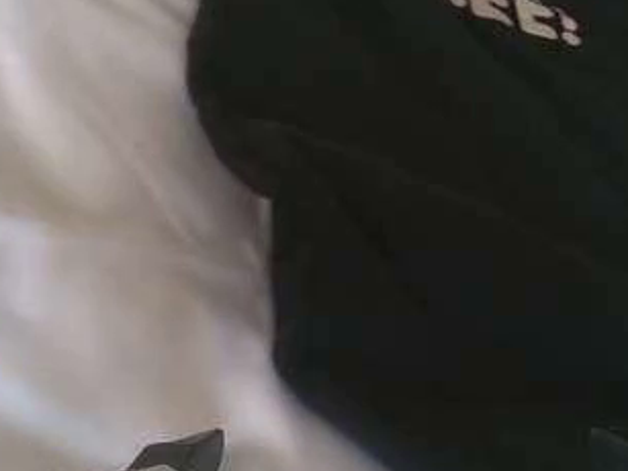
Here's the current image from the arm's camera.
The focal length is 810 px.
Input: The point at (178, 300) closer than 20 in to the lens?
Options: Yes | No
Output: Yes
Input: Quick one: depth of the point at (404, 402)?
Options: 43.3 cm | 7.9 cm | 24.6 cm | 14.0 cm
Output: 24.6 cm
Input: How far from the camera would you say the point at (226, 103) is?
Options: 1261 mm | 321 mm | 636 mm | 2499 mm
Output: 321 mm
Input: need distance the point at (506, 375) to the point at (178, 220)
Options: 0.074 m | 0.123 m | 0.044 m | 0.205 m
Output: 0.123 m
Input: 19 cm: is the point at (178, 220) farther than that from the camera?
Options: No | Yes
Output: Yes
